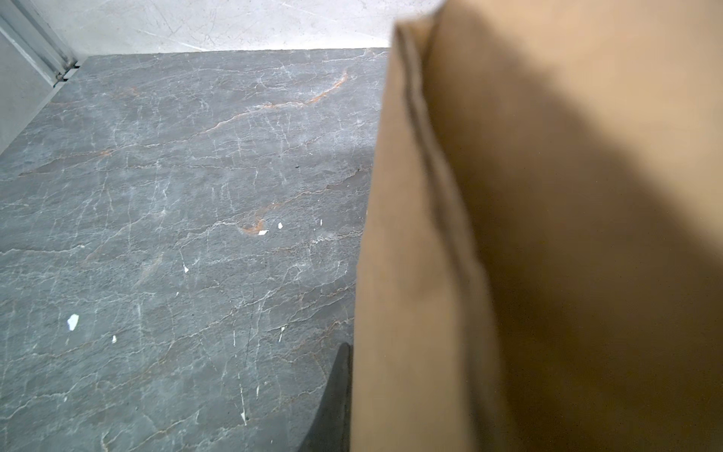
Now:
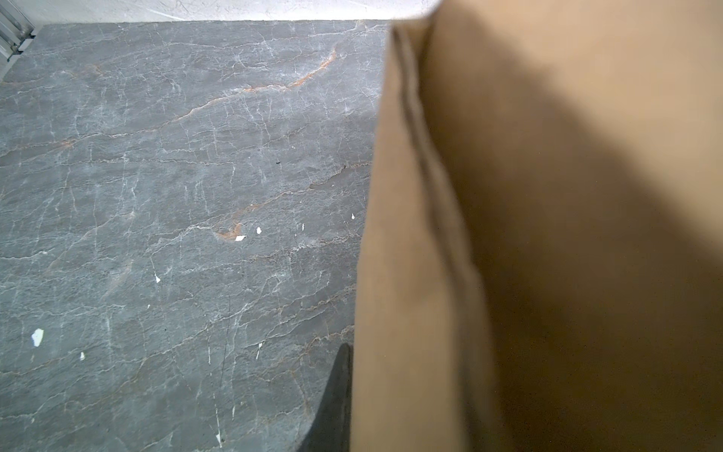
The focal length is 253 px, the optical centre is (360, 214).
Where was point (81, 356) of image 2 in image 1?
[113, 339]
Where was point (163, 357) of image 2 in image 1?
[190, 340]
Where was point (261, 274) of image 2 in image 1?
[283, 264]
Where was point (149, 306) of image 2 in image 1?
[178, 294]
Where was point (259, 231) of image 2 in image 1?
[280, 226]
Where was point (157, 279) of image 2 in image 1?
[186, 269]
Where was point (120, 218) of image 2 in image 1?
[152, 215]
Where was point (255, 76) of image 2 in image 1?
[275, 95]
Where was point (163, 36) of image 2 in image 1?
[193, 63]
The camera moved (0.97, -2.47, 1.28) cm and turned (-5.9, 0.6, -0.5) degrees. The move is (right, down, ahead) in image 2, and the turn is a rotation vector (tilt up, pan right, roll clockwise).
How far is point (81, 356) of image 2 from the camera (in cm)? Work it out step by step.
Same point in image 1: (113, 339)
Lens distortion: small, but non-square pixels can throw off triangulation
Depth ~ 15.5 cm
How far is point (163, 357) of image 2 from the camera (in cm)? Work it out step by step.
Same point in image 1: (190, 340)
Lens distortion: small, but non-square pixels can throw off triangulation
Depth ~ 15.6 cm
